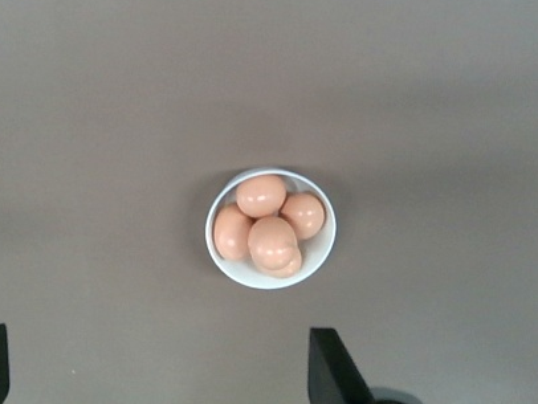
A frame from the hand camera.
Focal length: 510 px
forward distance from the jaw tips along the tool axis to the bowl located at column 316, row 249 - 12.3 inches.
end effector advance needed to reach the orange-brown egg located at column 304, row 212 - 11.8 inches.
the bowl left/right from fingers - Right 5.0 inches.
side offset from the jaws to the orange-brown egg located at column 304, row 212 - Right 4.4 inches.
